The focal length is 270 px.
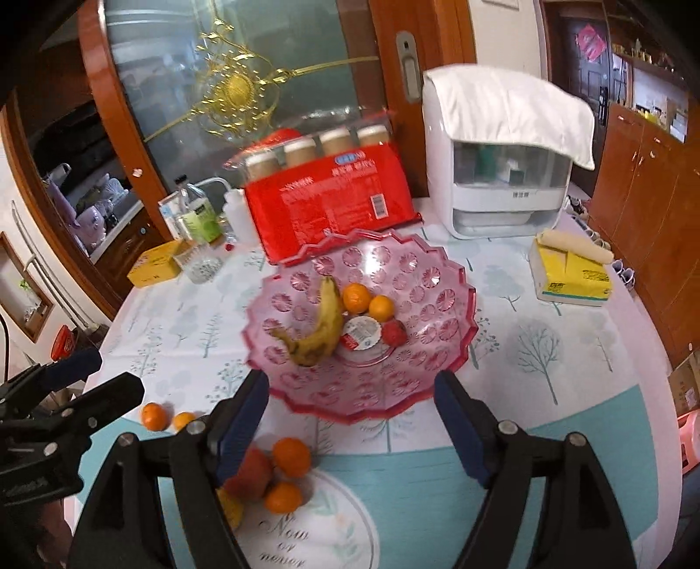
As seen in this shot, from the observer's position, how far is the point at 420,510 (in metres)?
0.200

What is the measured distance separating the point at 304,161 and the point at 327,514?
1.599 ft

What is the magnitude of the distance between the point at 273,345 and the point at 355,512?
213 millimetres

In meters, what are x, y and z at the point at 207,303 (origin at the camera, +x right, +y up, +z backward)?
(-0.272, -0.004, -0.455)

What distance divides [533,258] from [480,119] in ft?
0.759

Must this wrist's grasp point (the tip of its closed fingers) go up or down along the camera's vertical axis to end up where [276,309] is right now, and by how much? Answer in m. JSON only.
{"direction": "up", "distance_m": 0.026}

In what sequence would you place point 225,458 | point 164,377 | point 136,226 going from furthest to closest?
point 136,226
point 164,377
point 225,458

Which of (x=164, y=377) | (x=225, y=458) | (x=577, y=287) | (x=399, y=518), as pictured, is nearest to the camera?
(x=225, y=458)

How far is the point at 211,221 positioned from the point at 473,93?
0.572 metres

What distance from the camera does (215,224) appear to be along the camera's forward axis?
0.547 meters

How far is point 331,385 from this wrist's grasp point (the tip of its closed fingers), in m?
0.167

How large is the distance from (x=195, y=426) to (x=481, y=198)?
0.426 m

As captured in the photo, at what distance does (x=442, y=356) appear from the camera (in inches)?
10.13

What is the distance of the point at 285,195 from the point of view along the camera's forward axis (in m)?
0.401

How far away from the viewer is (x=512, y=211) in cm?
37.9

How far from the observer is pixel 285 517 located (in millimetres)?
211

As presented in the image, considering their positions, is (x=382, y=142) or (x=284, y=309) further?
(x=382, y=142)

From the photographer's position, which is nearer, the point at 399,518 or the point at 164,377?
the point at 399,518

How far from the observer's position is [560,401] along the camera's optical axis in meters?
0.232

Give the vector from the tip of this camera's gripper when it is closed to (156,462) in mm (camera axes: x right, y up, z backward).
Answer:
(-62, -15, 73)

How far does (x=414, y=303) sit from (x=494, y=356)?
0.128m

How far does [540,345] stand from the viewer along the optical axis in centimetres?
28.5

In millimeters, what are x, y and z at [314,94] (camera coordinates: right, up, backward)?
(-74, 424, -425)

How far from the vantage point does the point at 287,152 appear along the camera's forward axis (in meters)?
0.388

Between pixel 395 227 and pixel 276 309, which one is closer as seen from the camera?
pixel 276 309

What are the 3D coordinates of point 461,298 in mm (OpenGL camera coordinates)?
(127, 3, -289)

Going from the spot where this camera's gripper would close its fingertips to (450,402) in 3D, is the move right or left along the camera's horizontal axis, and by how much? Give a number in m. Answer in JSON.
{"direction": "right", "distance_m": 0.038}
